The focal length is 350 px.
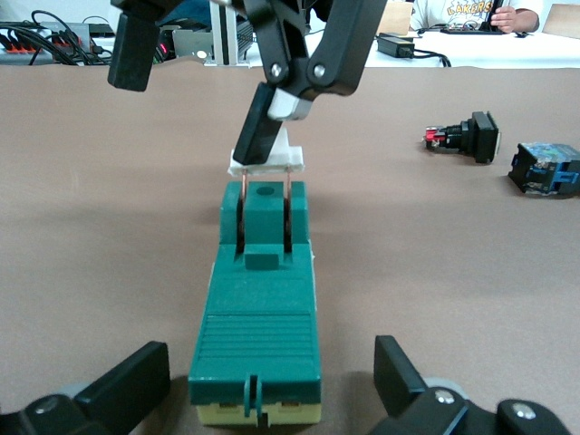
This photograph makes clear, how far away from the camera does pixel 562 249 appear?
21.9 cm

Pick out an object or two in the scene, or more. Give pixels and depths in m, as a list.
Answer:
- load switch [258,317]: 0.133 m

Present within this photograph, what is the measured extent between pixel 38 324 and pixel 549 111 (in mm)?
583

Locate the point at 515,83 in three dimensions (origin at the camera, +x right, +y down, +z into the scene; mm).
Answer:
(375, -232, 587)

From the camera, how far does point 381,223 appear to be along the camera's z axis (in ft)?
0.79

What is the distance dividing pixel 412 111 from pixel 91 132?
1.236ft

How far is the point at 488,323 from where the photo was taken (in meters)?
0.17

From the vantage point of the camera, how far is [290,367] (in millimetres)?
117

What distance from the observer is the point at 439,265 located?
0.20m

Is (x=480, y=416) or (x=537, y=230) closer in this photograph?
(x=480, y=416)

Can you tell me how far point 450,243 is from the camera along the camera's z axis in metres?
0.22

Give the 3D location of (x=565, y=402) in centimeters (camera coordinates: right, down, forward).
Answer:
(10.8, 7.2, 13.8)

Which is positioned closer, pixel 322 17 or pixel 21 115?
pixel 322 17

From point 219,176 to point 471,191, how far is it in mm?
204

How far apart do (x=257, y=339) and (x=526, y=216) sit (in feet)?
0.74

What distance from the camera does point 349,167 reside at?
311 mm

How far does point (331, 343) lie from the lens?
0.525ft
